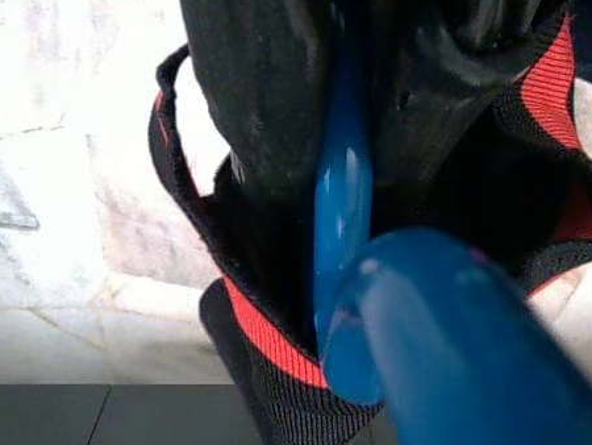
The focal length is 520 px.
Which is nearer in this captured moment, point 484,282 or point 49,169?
point 484,282

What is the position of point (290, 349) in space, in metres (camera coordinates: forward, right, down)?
(0.086, -0.001, 0.021)

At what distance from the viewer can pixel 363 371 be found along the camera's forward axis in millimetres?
75

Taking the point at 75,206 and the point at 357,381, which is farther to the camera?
the point at 75,206

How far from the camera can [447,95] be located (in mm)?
60

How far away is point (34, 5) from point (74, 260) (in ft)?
1.361

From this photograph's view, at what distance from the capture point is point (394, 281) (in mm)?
65

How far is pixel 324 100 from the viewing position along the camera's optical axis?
0.204 feet

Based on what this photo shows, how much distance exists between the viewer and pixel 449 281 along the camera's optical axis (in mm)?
61

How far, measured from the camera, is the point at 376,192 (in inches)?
2.79

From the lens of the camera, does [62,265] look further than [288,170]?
Yes

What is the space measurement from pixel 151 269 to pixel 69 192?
19.0 centimetres

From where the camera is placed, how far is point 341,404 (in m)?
0.093

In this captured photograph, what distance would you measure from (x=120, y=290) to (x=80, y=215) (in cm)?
15.8

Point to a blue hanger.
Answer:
(345, 186)

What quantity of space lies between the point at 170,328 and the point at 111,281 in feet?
0.472

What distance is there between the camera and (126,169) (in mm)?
876

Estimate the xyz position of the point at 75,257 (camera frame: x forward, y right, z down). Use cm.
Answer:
(94.3, -39.0, 6.2)
